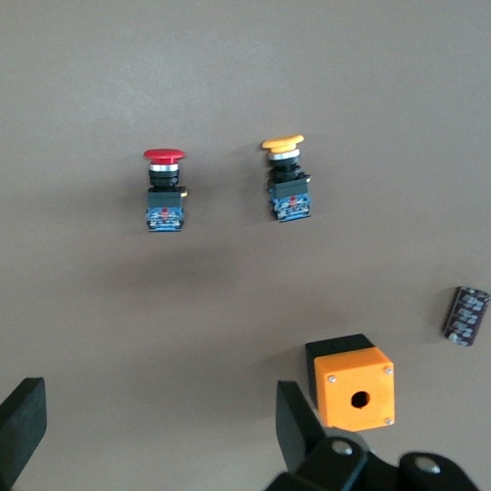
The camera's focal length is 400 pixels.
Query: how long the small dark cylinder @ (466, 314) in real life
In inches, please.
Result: My estimate is 2.6 inches.
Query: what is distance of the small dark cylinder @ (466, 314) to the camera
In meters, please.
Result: It's about 0.437 meters away.
